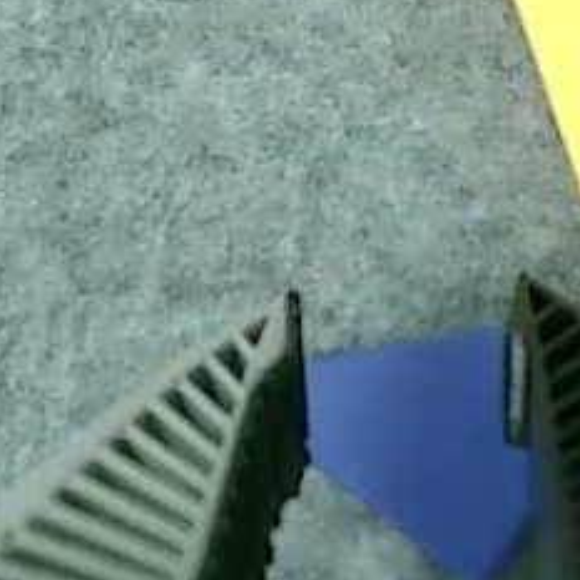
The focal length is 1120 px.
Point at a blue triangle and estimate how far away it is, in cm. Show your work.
Position in the image: (404, 416)
Edges: (399, 341), (439, 562)
Size in pixels = √((439 - 399)² + (562 - 341)²) = 225 px
Actual size ≈ 2.7 cm
Distance from the camera = focal length × actual size / size in pixels = 1120 × 2.7 / 225 = 13.4 cm
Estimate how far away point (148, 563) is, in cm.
8.6
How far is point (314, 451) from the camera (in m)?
0.143
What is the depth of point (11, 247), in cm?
17.1
